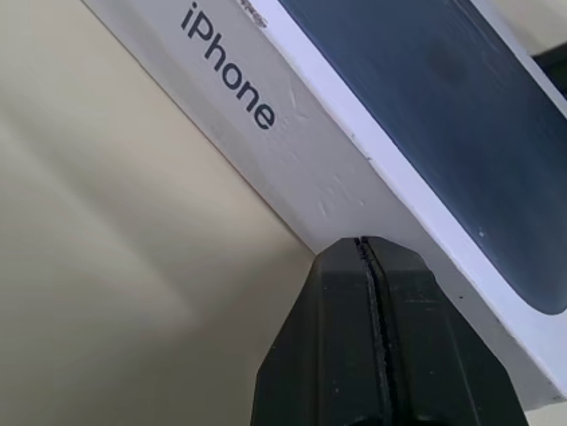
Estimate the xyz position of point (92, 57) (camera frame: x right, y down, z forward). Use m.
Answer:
(-0.041, -0.034, 0.116)

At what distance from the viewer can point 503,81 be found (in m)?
0.138

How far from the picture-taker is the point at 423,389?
5.9cm

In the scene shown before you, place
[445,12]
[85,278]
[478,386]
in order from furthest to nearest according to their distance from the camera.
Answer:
1. [445,12]
2. [85,278]
3. [478,386]

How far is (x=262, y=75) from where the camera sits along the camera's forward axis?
0.316 feet

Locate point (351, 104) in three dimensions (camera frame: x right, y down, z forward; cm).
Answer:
(1.2, -1.9, 9.2)

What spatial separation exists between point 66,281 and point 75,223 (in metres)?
0.011

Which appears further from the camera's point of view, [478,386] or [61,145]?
[61,145]

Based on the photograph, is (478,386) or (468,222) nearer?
(478,386)

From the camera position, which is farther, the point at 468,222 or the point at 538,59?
the point at 538,59

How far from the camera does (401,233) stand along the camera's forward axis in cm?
9.2

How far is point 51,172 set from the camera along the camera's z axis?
0.320ft

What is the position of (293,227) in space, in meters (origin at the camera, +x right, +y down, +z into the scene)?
(0.002, 0.003, 0.111)

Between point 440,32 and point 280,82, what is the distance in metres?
0.058

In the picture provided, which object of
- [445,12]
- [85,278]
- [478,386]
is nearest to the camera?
[478,386]

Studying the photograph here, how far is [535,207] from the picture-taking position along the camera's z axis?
11.3cm

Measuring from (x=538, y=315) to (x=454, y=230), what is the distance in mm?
23

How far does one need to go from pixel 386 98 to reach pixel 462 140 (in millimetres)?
22

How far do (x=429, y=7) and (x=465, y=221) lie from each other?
0.220 ft

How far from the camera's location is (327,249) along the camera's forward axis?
88 mm

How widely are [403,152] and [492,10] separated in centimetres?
9.1

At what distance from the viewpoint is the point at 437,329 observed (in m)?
0.066

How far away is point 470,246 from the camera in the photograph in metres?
0.093
